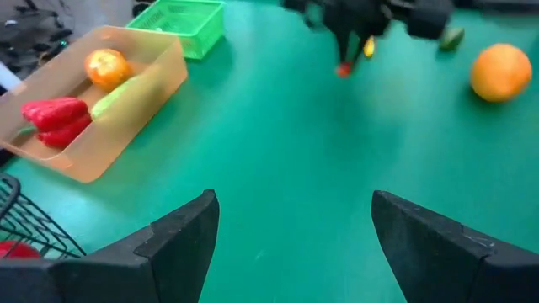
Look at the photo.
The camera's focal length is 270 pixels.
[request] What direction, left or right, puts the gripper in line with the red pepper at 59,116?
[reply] Left.
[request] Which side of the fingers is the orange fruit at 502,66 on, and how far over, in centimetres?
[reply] Right: 25.7 centimetres.
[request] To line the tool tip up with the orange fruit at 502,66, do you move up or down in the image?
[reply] Up.
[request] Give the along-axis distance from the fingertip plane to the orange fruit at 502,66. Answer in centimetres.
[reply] 23.4 centimetres.
